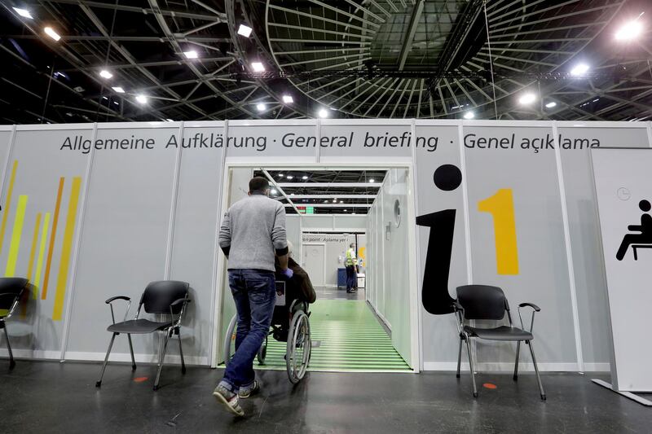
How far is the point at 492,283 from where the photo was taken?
298 centimetres

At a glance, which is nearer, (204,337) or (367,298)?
(204,337)

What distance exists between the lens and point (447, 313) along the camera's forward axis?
293 cm

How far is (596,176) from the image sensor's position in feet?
8.62

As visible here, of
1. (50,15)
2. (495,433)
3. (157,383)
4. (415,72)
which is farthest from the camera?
(415,72)

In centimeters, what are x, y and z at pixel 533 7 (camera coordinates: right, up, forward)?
(414, 418, 557)

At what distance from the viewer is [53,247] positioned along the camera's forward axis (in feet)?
10.5

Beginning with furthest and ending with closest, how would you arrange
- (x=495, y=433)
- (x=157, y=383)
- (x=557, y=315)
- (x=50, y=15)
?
(x=50, y=15) → (x=557, y=315) → (x=157, y=383) → (x=495, y=433)

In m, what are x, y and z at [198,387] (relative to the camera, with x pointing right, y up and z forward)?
(-1.11, -1.48, 2.42)

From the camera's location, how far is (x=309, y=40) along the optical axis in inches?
243

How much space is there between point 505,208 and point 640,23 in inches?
220

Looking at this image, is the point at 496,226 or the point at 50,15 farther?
the point at 50,15

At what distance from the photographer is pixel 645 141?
320cm

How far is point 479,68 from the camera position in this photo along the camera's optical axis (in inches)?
279

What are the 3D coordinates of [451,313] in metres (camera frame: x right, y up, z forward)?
(1.32, -1.02, 2.94)

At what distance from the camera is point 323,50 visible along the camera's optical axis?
21.3ft

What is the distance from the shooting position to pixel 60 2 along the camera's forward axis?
16.1 ft

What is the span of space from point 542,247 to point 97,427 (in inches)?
163

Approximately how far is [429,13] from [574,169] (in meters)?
4.22

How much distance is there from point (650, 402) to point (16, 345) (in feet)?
19.7

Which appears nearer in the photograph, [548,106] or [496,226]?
[496,226]

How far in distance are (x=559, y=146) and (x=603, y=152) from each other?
59 cm

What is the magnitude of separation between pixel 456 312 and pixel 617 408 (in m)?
1.23
